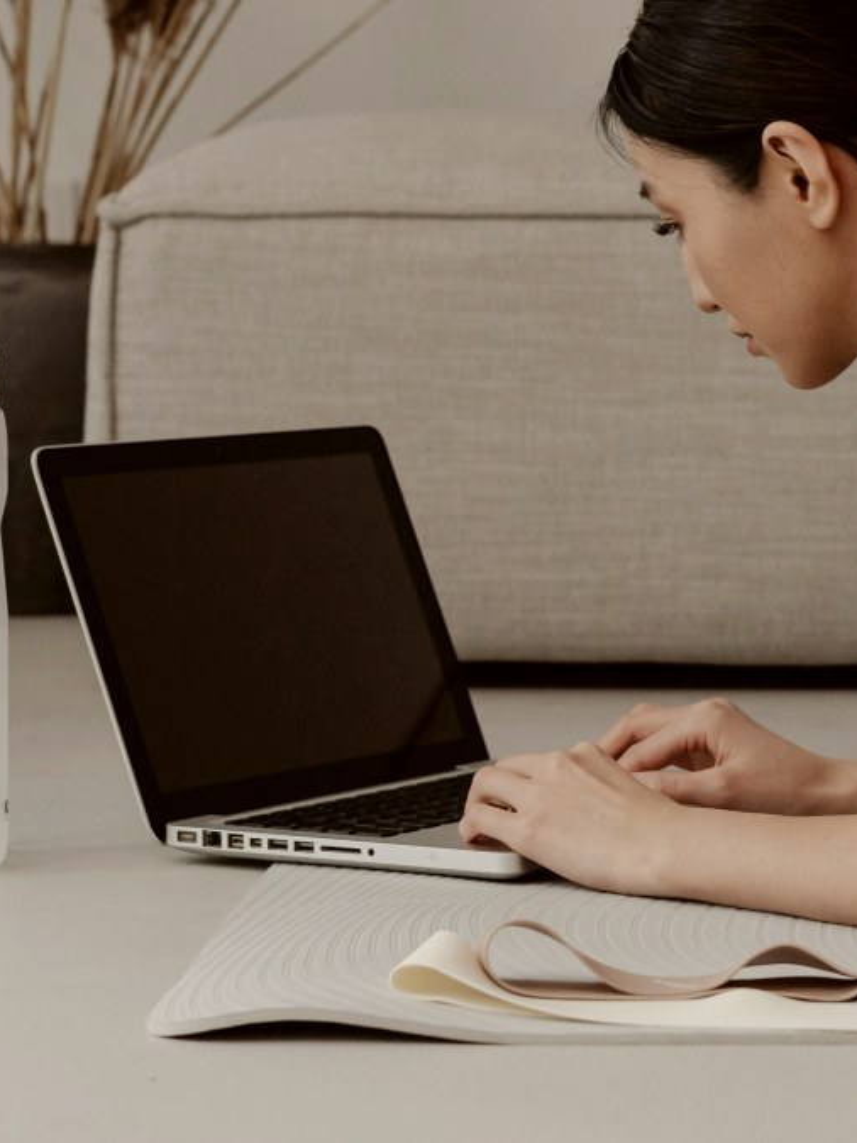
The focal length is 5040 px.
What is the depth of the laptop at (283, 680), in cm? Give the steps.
Opposite edges: (33, 456), (533, 867)
Physical size: about 33.8 cm
Size in pixels = sqrt((533 - 33)^2 + (867 - 456)^2) = 647 px
Distance = focal length * physical size / size in pixels = 5040 * 33.8 / 647 = 263.3 cm
